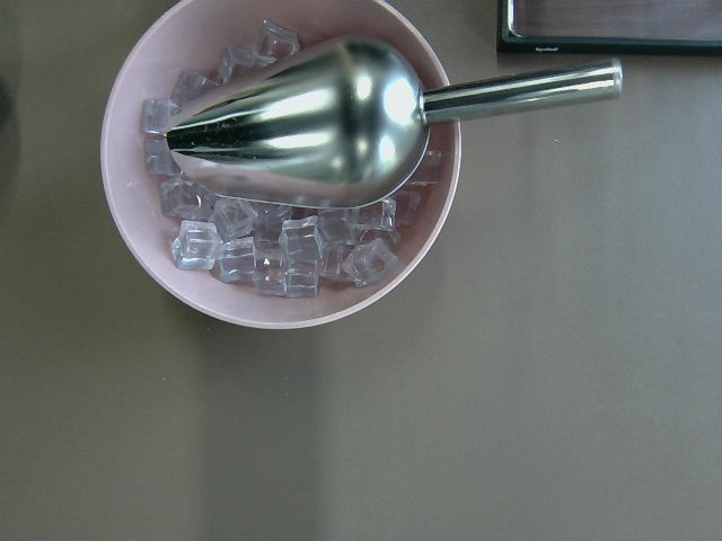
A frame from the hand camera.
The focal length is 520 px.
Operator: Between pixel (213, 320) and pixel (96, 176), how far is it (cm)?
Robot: 14.0 cm
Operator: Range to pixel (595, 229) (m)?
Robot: 0.377 m
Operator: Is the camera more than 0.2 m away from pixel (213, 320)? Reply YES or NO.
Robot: YES
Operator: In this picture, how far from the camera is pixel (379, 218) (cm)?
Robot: 31.8 cm
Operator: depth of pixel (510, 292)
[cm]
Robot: 37.8 cm
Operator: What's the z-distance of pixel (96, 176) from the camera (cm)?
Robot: 39.1 cm
